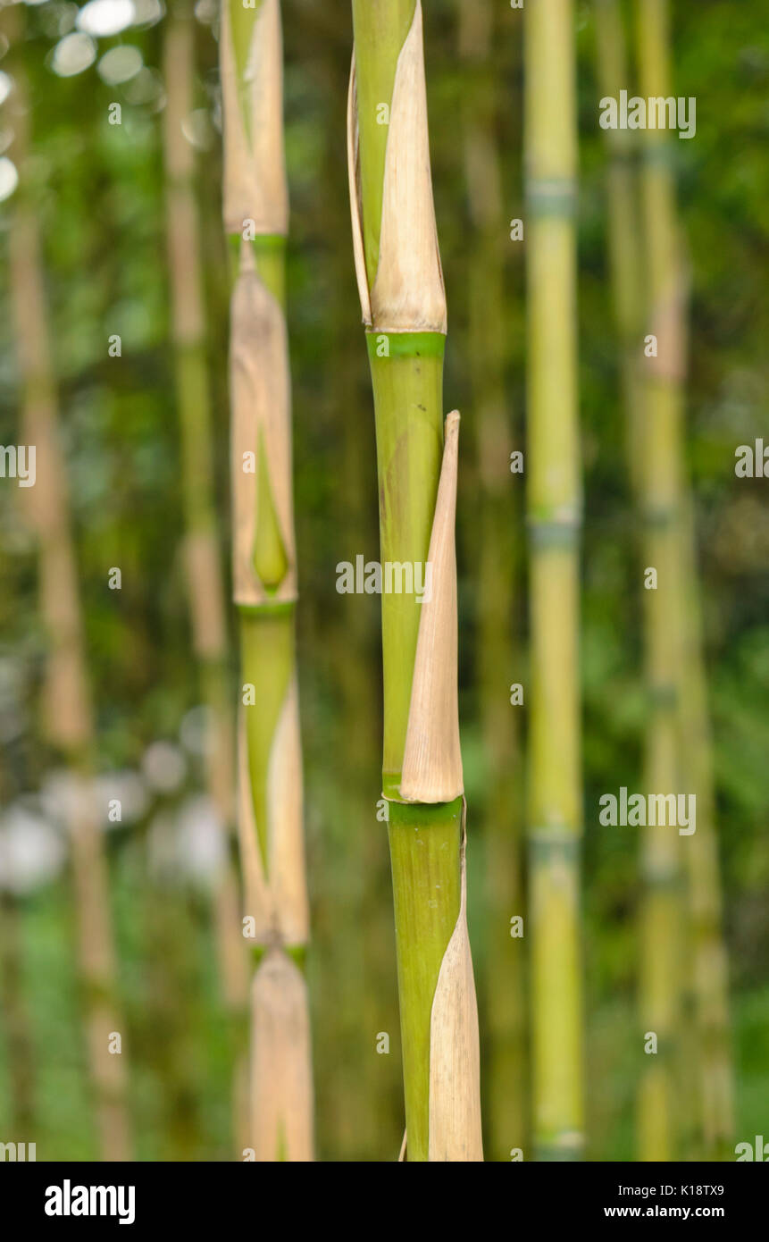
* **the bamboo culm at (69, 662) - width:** 3.1 cm
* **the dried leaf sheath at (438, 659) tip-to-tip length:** 14.2 cm
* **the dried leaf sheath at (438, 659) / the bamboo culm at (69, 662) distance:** 76.4 cm
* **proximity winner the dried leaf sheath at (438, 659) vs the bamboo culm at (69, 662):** the dried leaf sheath
